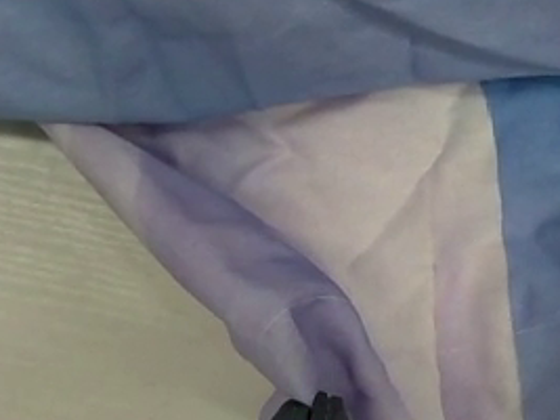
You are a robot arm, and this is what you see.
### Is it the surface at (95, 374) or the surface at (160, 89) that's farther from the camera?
The surface at (95, 374)

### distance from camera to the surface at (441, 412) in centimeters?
17.5 cm

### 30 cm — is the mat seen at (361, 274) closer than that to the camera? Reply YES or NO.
YES

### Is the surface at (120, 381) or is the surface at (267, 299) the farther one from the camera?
The surface at (120, 381)

